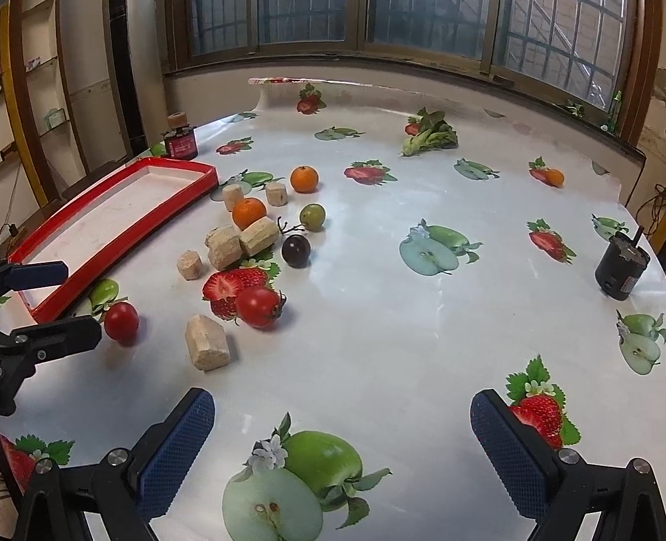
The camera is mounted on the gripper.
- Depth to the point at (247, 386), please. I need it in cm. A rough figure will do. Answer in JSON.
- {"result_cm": 19}
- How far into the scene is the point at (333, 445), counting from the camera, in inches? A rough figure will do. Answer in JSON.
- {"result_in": 7}
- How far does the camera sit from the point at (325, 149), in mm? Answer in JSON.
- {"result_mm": 500}
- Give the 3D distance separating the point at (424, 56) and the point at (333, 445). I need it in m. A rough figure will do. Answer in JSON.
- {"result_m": 1.53}
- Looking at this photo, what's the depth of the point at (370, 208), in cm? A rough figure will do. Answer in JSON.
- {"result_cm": 35}
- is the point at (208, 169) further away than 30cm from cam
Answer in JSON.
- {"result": true}
